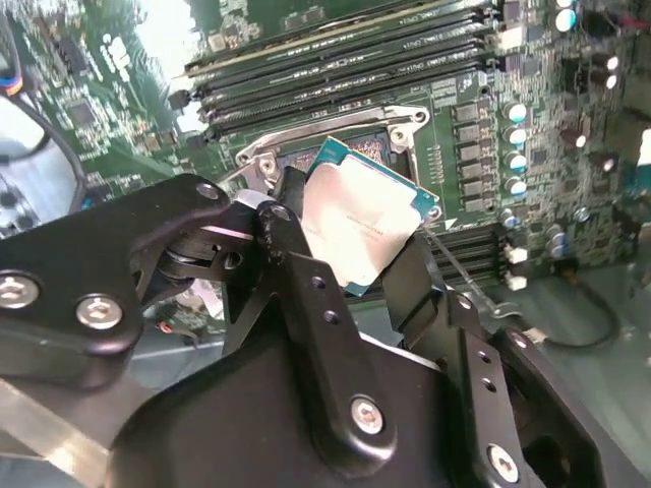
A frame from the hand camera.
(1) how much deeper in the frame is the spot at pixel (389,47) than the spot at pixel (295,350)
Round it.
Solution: ~11 centimeters
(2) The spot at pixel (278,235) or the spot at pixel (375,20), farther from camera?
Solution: the spot at pixel (375,20)
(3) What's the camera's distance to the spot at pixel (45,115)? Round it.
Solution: ~21 centimeters
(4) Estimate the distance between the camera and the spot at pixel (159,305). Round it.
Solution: ~29 centimeters
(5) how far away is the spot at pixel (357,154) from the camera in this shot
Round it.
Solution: ~13 centimeters
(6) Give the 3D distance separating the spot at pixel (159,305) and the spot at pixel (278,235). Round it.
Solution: ~23 centimeters
